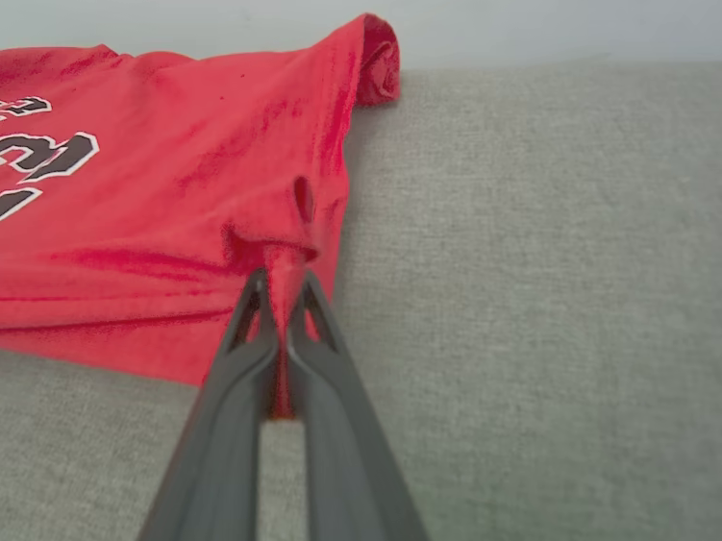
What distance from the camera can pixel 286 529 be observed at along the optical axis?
124mm

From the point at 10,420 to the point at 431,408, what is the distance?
13.7cm

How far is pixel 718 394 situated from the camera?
0.481ft

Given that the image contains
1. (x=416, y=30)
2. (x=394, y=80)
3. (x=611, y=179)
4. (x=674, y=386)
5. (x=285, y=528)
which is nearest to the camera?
(x=285, y=528)

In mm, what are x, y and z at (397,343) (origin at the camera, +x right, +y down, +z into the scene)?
(11, 23, 155)

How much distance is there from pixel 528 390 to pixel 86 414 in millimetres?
138

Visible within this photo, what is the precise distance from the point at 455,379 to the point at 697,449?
0.207 feet

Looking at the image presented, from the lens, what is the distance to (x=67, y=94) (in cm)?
26.5

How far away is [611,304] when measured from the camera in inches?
6.42

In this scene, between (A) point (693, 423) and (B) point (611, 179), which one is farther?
(B) point (611, 179)

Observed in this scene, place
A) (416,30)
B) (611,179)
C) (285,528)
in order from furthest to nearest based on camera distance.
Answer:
(416,30), (611,179), (285,528)

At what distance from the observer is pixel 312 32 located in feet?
1.375

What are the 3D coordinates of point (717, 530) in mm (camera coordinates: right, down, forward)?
(86, 64, 127)

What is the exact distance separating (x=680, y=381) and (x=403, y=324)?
7.8 cm

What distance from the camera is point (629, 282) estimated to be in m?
0.167

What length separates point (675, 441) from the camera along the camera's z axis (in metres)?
0.139

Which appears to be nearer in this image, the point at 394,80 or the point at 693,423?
the point at 693,423

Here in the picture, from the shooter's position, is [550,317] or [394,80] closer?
[550,317]

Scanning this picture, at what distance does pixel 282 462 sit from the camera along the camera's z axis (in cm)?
13.3

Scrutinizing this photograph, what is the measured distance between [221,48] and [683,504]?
46.4cm

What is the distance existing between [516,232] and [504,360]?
5.2cm

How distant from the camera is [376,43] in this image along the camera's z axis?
22.2 cm

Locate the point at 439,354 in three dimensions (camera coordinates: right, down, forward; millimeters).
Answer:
(24, 26, 153)
